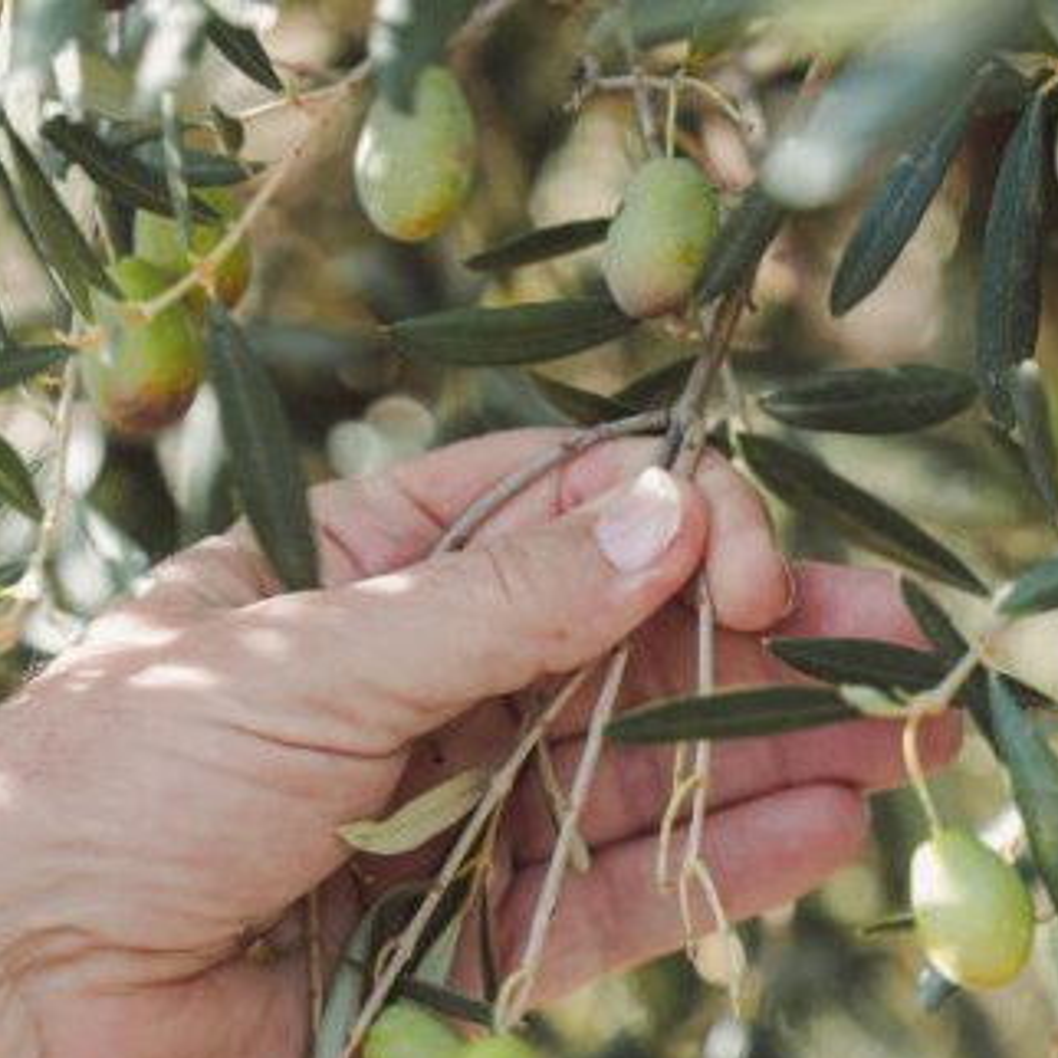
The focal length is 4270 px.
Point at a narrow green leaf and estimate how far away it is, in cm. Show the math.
Pixel: (1013, 261)
Opposite edges: (993, 418), (1039, 93)
Apparent span = sqrt((1039 - 993)^2 + (418 - 93)^2) = 328 px
True span ≈ 4.9 cm
Depth = focal length * true span / apparent span = 4270 * 4.9 / 328 = 63.8 cm
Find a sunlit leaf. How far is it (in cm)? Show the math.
Pixel: (261, 455)
Opposite edges: (218, 313), (303, 586)
Apparent span = sqrt((303 - 218)^2 + (586 - 313)^2) = 286 px
True span ≈ 4.3 cm
Depth = focal length * true span / apparent span = 4270 * 4.3 / 286 = 64.2 cm
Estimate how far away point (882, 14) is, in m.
0.52
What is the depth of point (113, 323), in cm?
63.5
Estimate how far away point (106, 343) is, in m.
0.63
